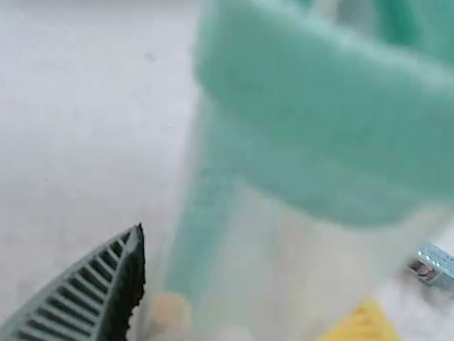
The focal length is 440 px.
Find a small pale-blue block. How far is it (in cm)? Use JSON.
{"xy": [441, 267], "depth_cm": 25.2}
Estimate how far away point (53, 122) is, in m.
0.317
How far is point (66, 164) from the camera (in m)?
0.293
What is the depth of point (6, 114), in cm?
31.8
